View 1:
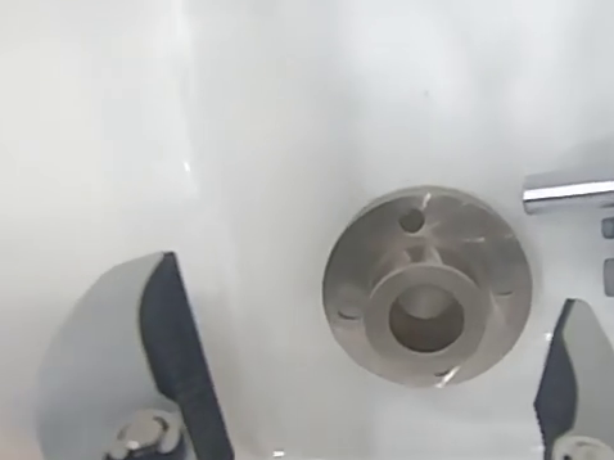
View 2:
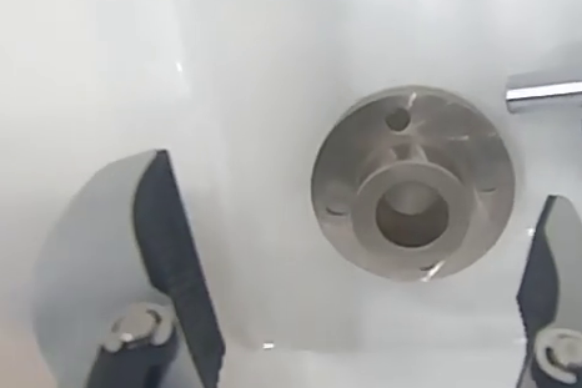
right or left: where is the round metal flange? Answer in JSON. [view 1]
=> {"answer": "right"}
